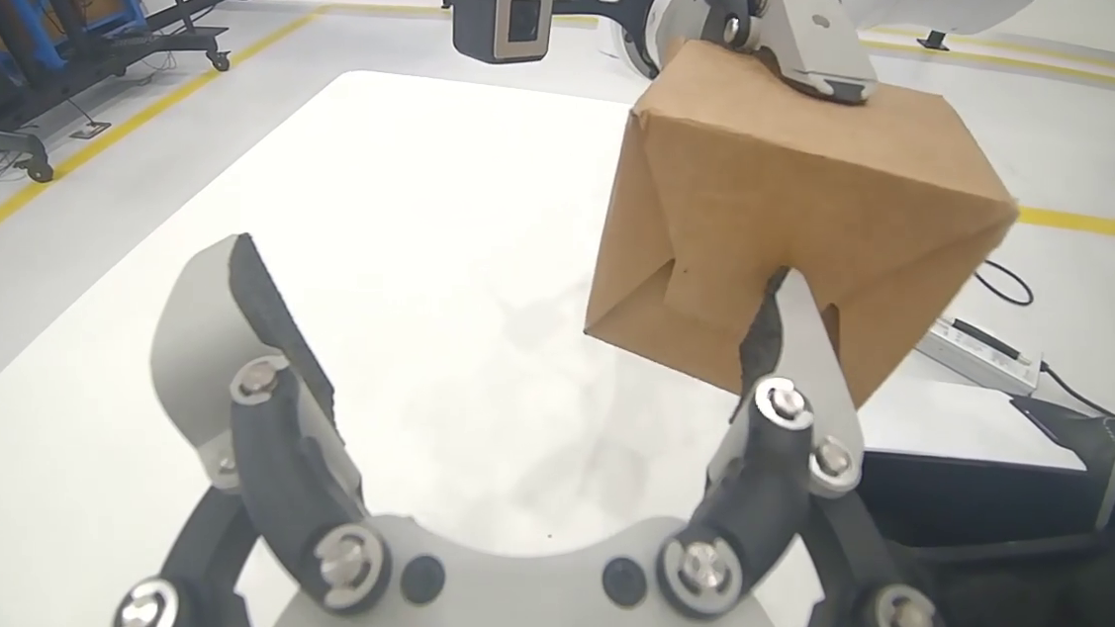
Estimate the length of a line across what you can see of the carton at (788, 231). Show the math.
Actual size: about 8.1 cm
Opposite edges: (613, 192), (972, 273)
Size in pixels = sqrt((972 - 613)^2 + (273 - 192)^2) = 368 px
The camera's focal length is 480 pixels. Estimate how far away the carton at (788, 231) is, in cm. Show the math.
Distance = focal length * actual size / size in pixels = 480 * 8.1 / 368 = 10.6 cm
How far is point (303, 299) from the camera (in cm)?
39.3
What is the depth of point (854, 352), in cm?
11.8
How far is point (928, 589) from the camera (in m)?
0.51
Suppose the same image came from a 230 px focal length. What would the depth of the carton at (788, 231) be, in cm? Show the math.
Distance = focal length * actual size / size in pixels = 230 * 8.1 / 368 = 5.1 cm
